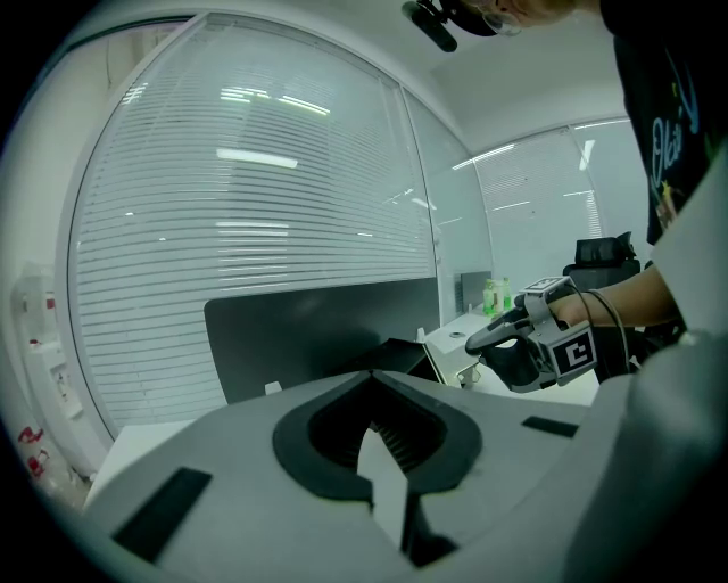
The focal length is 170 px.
Estimate the distance between the camera and the point at 390,157. (in mm) Roughly is fine. Say it as you would aloud.
Six hundred forty-two millimetres.
camera to the blinds at 283,228 distance pls
(in mm) Roughly is fine. Say it as you would aloud.
Three hundred eighty-five millimetres.
Give me the range from the camera to the point at 389,162. (in mm) Roughly is fine. Say it as you would aloud.
Six hundred thirty-six millimetres.
Check: the point at 349,371 nearer than 220 millimetres to camera?
No.
Using depth, how far is the blinds at 283,228 from the point at 468,335? (in mm) Roughly is fine. Say it as you would aloud.
Seven hundred seventy-one millimetres.
How much further from the camera does the point at 438,189 appear to be than the point at 283,177? (in mm) Roughly is fine. Say it as you would aloud.
Five hundred four millimetres.
I'm wondering how far the point at 283,177 is from the point at 389,162. (in mm) Roughly is fine. Say it as you would aloud.
Four hundred seventy-five millimetres.
